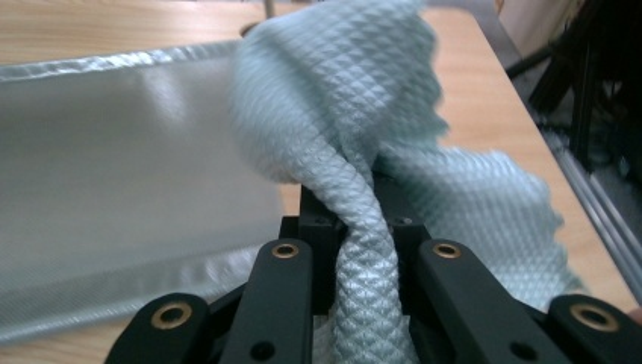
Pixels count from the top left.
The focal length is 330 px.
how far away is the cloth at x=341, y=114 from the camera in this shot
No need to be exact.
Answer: around 0.09 meters
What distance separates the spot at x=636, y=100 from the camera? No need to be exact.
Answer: around 1.07 meters
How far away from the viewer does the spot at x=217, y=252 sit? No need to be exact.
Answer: around 0.19 meters
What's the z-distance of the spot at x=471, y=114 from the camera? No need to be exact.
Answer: around 0.27 meters
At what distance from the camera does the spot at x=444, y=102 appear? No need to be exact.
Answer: around 0.29 meters
